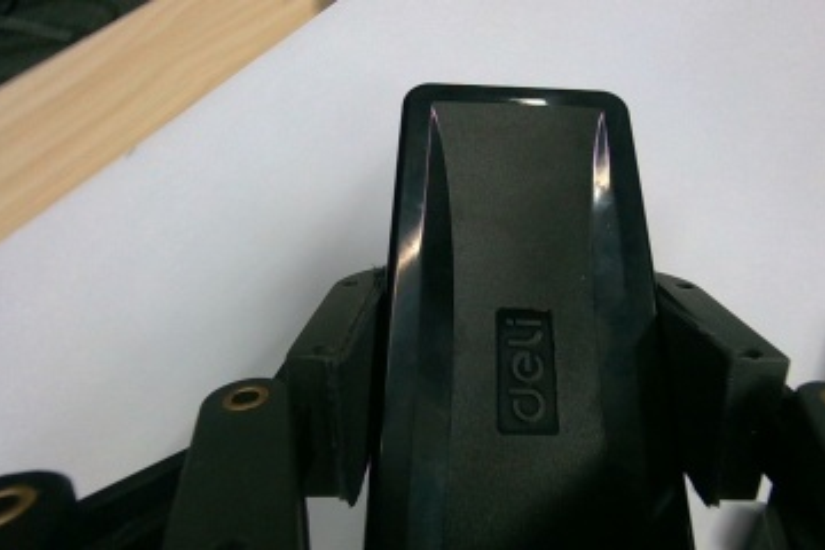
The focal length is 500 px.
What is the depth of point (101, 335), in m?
0.15
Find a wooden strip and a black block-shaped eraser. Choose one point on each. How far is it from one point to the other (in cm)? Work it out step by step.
Wooden strip: at (95, 104), depth ≈ 16.8 cm
Black block-shaped eraser: at (514, 285), depth ≈ 8.2 cm
Difference across the image ≈ 14.7 cm
Depth difference = 16.8 − 8.2 = 8.6 cm
Total distance = √(difference across the image² + depth difference²) = √(14.7² + 8.6²) = 17.0 cm
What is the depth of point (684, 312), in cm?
7.7
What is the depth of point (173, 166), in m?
0.18
